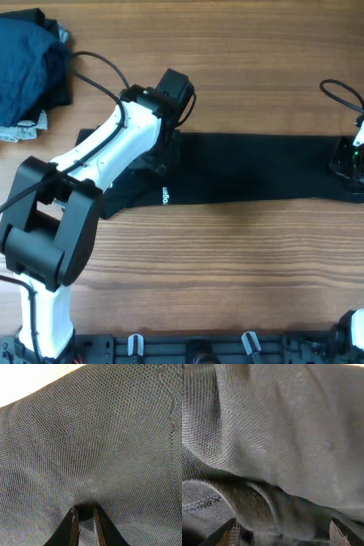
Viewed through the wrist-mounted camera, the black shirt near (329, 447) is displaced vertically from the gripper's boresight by four centimetres up.
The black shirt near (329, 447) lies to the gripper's right.
